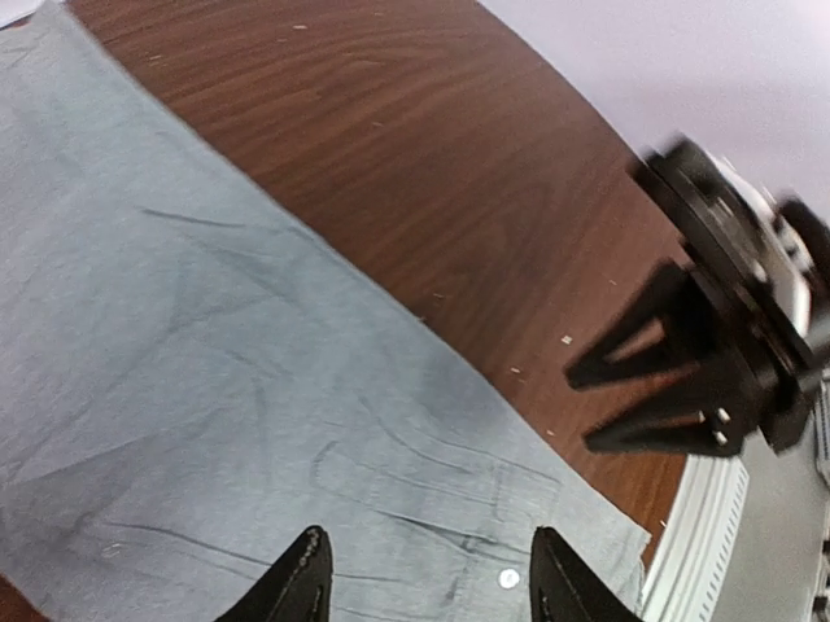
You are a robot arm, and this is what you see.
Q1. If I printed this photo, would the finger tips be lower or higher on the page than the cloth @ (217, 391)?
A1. Lower

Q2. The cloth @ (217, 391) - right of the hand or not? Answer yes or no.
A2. No

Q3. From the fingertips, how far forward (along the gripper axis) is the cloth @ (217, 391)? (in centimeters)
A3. 9.6 cm

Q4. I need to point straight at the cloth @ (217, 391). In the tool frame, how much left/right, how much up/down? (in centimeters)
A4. Left by 10.2 cm, down by 2.1 cm

